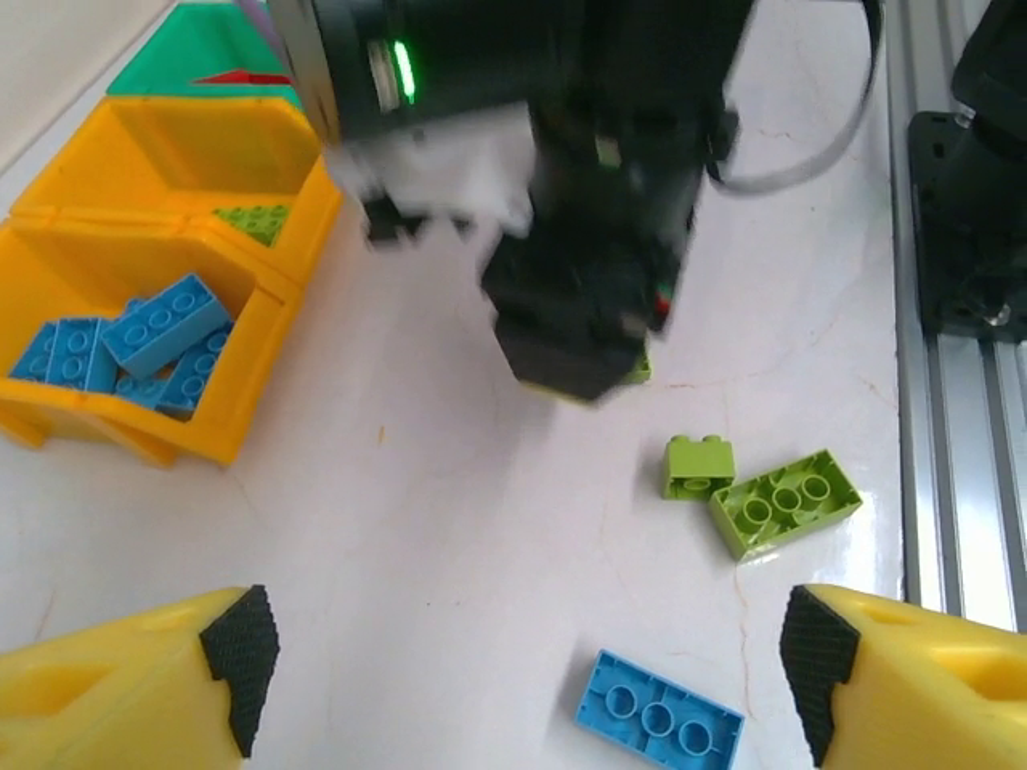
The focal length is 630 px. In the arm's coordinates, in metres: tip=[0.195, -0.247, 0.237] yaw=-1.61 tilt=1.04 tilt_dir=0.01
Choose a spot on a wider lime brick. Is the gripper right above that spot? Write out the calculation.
Wider lime brick: pixel (787, 501)
Going straight down, the gripper lands at: (577, 739)
Offset right in the picture: about 0.111 m
Offset up in the picture: about 0.101 m
Picture right, in the arm's axes = (cos(yaw), sin(yaw)) = (cos(-1.61), sin(-1.61)) = (-0.039, -0.999)
Picture up, in the arm's axes = (-sin(yaw), cos(yaw)) = (0.999, -0.039)
Move = offset right * picture right + offset up * picture up = 0.111 * (-0.039, -0.999) + 0.101 * (0.999, -0.039) = (0.097, -0.115) m
New position = tip + move = (0.195, -0.247) + (0.097, -0.115) = (0.292, -0.362) m
Distance to move = sqrt(0.097^2 + (-0.115)^2) = 0.150 m
Lined up (within 0.02 m)? 0.150 >= 0.02, so no
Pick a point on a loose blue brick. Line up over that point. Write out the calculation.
Loose blue brick: pixel (661, 714)
Going straight down, the gripper lands at: (577, 739)
Offset right in the picture: about 0.037 m
Offset up in the picture: about 0.007 m
Picture right, in the arm's axes = (cos(yaw), sin(yaw)) = (cos(-1.61), sin(-1.61)) = (-0.039, -0.999)
Picture up, in the arm's axes = (-sin(yaw), cos(yaw)) = (0.999, -0.039)
Move = offset right * picture right + offset up * picture up = 0.037 * (-0.039, -0.999) + 0.007 * (0.999, -0.039) = (0.006, -0.037) m
New position = tip + move = (0.195, -0.247) + (0.006, -0.037) = (0.201, -0.284) m
Distance to move = sqrt(0.006^2 + (-0.037)^2) = 0.037 m
Lined up to begin with (within 0.02 m)? 0.037 >= 0.02, so no
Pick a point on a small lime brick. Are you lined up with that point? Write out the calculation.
Small lime brick: pixel (698, 466)
Going straight down, the gripper lands at: (577, 739)
Offset right in the picture: about 0.067 m
Offset up in the picture: about 0.114 m
Picture right, in the arm's axes = (cos(yaw), sin(yaw)) = (cos(-1.61), sin(-1.61)) = (-0.039, -0.999)
Picture up, in the arm's axes = (-sin(yaw), cos(yaw)) = (0.999, -0.039)
Move = offset right * picture right + offset up * picture up = 0.067 * (-0.039, -0.999) + 0.114 * (0.999, -0.039) = (0.111, -0.071) m
New position = tip + move = (0.195, -0.247) + (0.111, -0.071) = (0.306, -0.318) m
Distance to move = sqrt(0.111^2 + (-0.071)^2) = 0.132 m
Lined up (within 0.02 m)? 0.132 >= 0.02, so no
